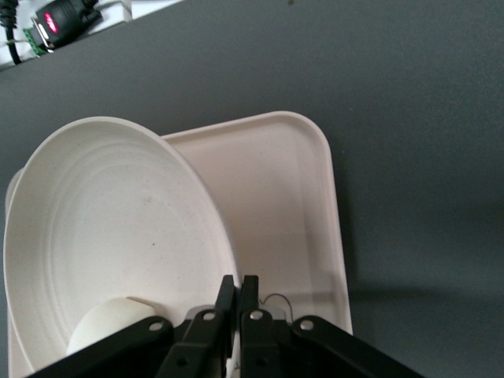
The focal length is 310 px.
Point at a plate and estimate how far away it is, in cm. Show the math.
Position in the image: (113, 218)
Edge pixels: (70, 124), (126, 296)
Span in the image = √((126 - 70)² + (296 - 124)²) = 181 px
Physical span ≈ 10.8 cm
Distance from the camera = focal length · physical span / span in the image = 310 · 10.8 / 181 = 18.5 cm
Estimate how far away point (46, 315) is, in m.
0.20
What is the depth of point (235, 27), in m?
0.23
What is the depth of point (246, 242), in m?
0.22
